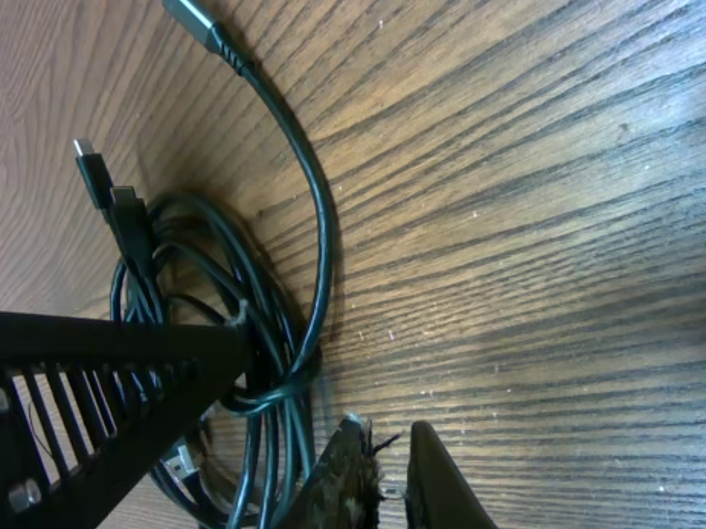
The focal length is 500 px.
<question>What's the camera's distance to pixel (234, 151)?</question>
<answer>It's 7 inches away.</answer>
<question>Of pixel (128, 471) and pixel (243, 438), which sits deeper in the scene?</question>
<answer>That's pixel (243, 438).</answer>
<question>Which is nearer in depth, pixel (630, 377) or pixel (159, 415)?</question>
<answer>The closer one is pixel (630, 377).</answer>
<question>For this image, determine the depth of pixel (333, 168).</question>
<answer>Somewhere near 6 inches.</answer>
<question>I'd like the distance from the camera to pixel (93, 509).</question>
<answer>Pixel (93, 509) sits about 5 inches away.</answer>
